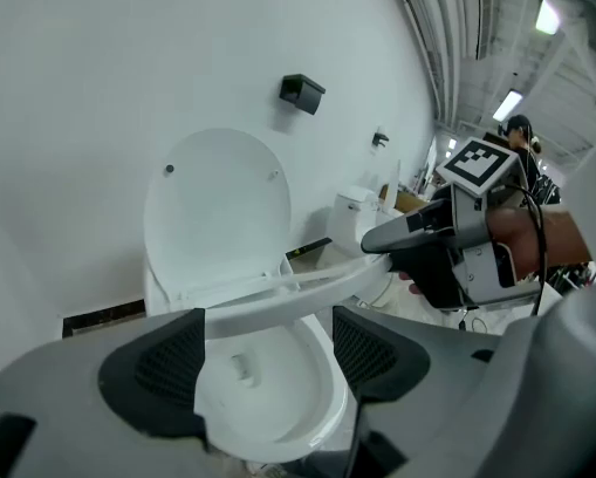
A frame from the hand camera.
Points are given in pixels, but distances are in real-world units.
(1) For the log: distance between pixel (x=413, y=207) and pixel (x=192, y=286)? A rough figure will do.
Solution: Roughly 2407 mm.
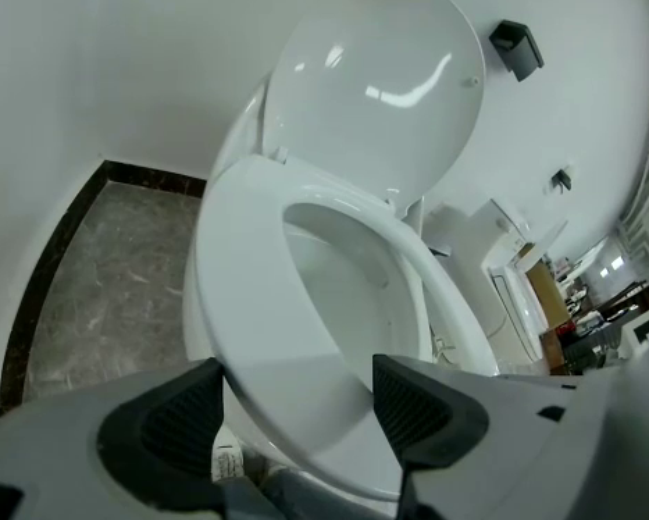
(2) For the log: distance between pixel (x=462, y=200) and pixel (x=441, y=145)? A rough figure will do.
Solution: Roughly 864 mm.
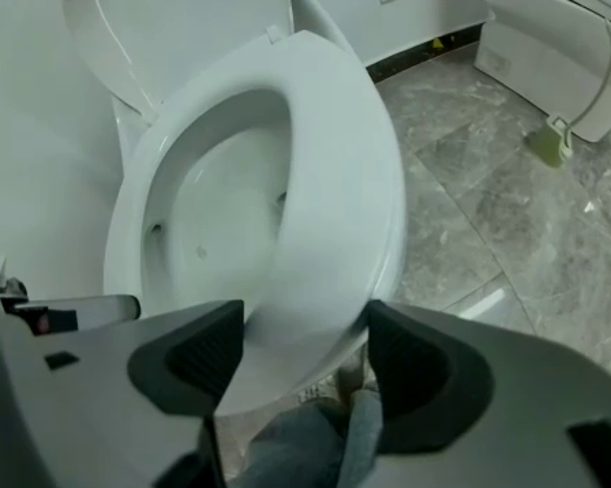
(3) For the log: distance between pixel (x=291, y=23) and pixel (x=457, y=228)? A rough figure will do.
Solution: Roughly 556 mm.
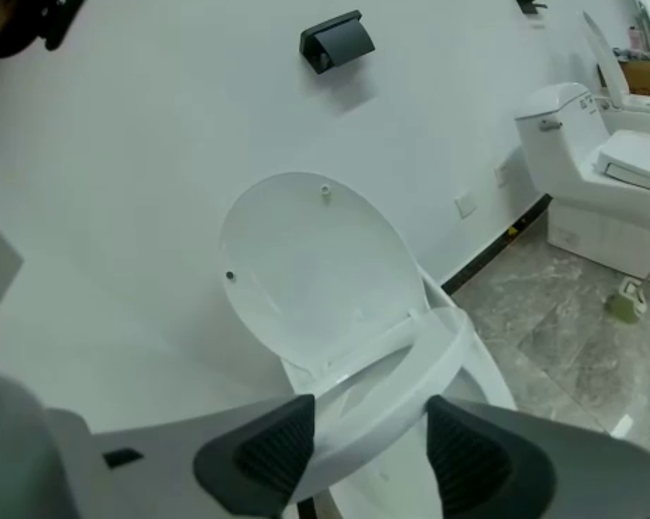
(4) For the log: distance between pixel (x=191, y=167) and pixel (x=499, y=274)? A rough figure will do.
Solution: Roughly 1233 mm.
